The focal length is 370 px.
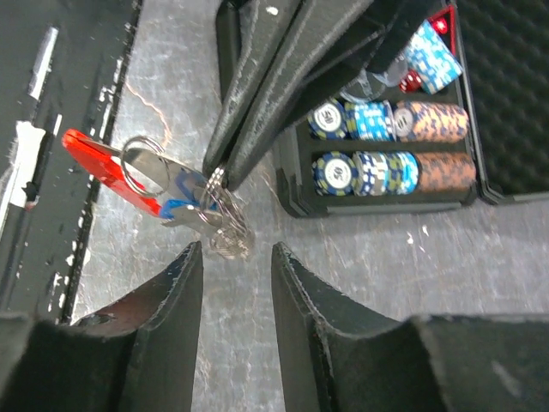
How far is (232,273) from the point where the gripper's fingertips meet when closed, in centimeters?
20.6

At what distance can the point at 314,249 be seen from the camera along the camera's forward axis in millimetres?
382

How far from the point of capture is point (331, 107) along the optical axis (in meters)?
0.35

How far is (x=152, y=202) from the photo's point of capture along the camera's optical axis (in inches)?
5.62

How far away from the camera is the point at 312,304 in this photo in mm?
87

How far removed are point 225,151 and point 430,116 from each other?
0.31m

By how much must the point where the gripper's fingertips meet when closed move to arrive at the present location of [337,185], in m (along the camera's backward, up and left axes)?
(-0.195, 0.036, -0.072)

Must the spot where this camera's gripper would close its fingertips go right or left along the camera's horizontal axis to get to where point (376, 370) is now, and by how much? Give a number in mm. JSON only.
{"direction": "right", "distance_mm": 28}

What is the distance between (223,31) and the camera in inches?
14.43

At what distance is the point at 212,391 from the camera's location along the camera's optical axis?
0.33 m

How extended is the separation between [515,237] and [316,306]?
49.3 cm

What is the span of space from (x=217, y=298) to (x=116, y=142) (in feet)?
0.56

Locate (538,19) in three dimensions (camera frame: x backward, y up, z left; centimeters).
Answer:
(-42.2, 20.0, -28.1)

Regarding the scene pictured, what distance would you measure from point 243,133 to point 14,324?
0.286 ft

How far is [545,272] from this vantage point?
494 mm

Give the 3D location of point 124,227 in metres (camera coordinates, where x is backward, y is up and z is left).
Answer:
(-0.319, -0.019, 0.133)

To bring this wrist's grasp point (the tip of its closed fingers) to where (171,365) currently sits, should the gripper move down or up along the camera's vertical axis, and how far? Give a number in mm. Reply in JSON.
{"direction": "down", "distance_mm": 17}

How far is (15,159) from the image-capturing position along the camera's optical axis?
11.51 inches

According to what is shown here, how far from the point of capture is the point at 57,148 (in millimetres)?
308

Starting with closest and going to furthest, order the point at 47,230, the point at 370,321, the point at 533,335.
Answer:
the point at 533,335 → the point at 370,321 → the point at 47,230

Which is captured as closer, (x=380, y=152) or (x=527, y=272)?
(x=380, y=152)

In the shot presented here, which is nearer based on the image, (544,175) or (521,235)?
(544,175)

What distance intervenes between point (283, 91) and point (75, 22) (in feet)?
1.05

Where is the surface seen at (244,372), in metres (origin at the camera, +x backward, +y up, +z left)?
(-0.338, -0.153, 0.028)

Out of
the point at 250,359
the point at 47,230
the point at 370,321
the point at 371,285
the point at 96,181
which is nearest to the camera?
the point at 370,321

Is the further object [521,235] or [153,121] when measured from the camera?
[521,235]

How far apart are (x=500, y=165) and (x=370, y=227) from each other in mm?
152
